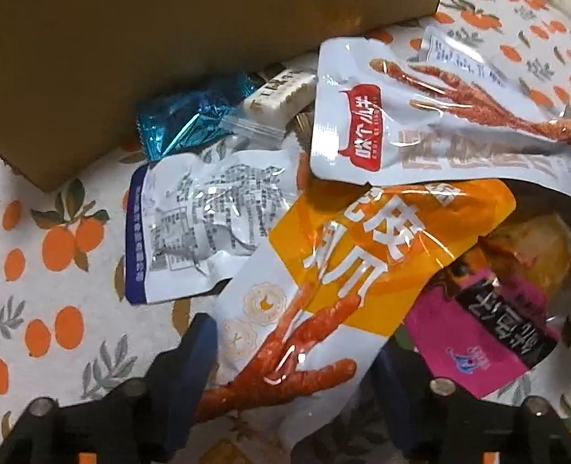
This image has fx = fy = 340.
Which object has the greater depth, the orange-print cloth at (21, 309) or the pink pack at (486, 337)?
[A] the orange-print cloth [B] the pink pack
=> A
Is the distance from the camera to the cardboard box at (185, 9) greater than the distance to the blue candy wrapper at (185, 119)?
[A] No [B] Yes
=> A
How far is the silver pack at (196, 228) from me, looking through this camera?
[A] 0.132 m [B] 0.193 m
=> A
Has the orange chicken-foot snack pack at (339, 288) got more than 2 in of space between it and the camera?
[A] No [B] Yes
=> B
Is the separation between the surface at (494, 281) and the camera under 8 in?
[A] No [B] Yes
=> B
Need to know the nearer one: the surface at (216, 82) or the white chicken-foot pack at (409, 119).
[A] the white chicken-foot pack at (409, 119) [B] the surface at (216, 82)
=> A
